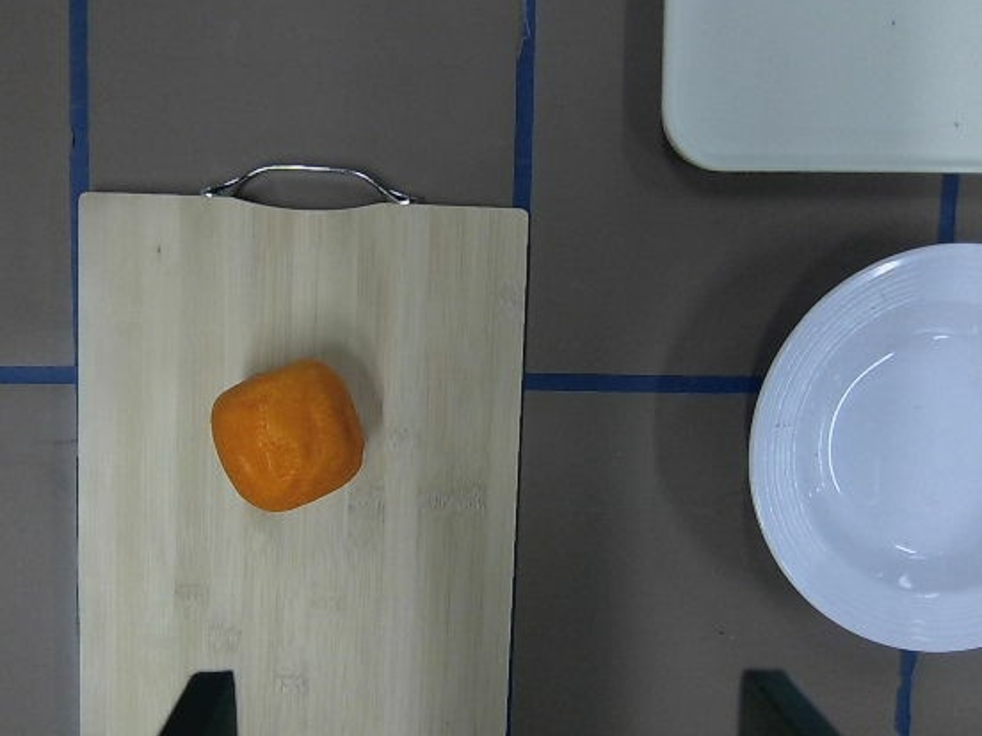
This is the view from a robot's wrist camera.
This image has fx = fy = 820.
For the TCP to aim directly at the orange, the required in-plane correction is 7.5 cm left and 1.3 cm up.
The camera's distance to the orange comes out to 38.8 cm.
